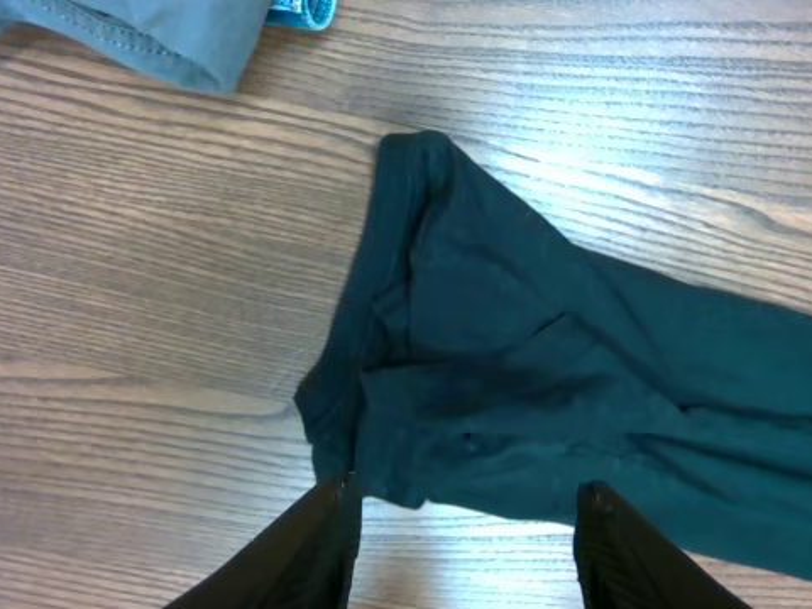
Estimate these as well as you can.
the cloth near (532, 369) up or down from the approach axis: Down
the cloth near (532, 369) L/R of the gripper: Right
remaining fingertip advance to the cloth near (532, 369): 18.7 centimeters
